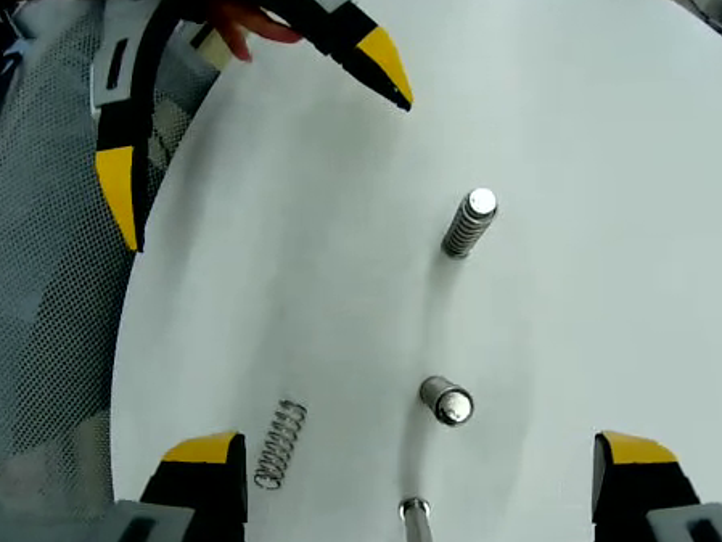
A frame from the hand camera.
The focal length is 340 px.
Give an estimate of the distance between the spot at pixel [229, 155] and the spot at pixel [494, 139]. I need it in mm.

186 millimeters.

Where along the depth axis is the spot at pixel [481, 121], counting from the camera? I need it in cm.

21 centimeters.

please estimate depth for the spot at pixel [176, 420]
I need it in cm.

18 centimeters.

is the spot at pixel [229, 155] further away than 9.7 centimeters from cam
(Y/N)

Y.

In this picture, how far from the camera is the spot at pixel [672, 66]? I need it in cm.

22 centimeters.

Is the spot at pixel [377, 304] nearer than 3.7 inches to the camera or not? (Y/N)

N.

